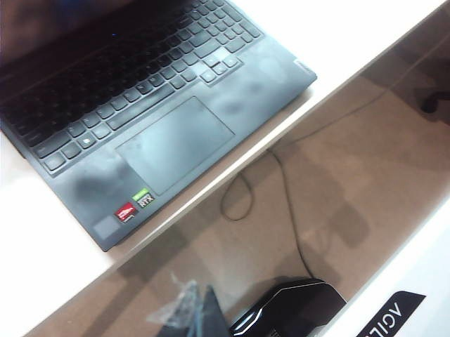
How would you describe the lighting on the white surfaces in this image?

Bright and overexposed

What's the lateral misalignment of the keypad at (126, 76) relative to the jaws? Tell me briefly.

Probably 13 centimeters to the left.

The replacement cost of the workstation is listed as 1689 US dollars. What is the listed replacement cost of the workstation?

The listed replacement cost of the workstation is 1689 US dollars.

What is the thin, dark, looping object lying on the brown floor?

A cable

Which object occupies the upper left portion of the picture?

An open laptop occupies the upper left portion of the picture.

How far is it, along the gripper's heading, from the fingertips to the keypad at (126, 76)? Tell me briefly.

34 centimeters.

